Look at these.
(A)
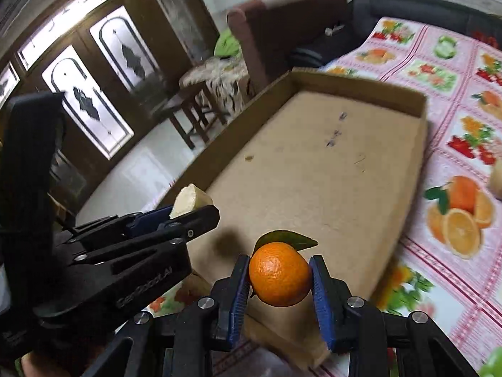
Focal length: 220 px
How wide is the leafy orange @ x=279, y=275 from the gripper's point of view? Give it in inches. 1.2
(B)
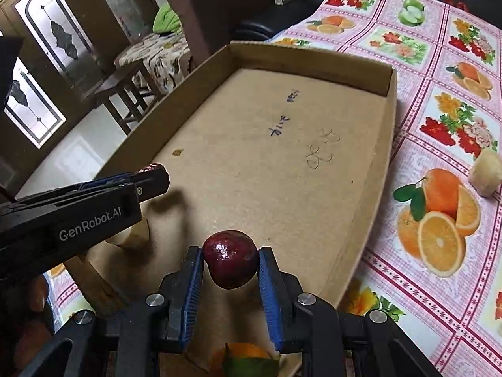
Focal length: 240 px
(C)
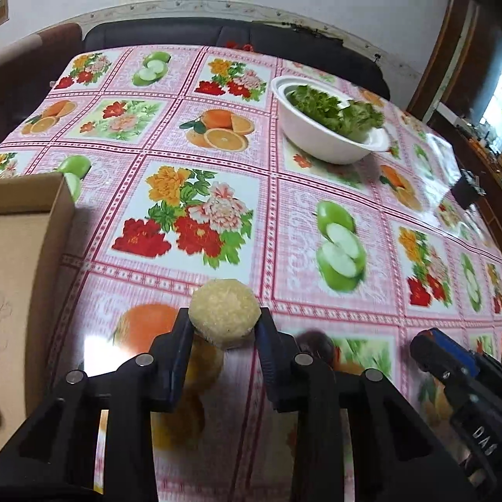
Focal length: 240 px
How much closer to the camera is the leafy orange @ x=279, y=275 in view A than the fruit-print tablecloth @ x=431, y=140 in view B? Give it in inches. 2.4
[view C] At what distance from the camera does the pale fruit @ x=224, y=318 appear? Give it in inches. 4.0
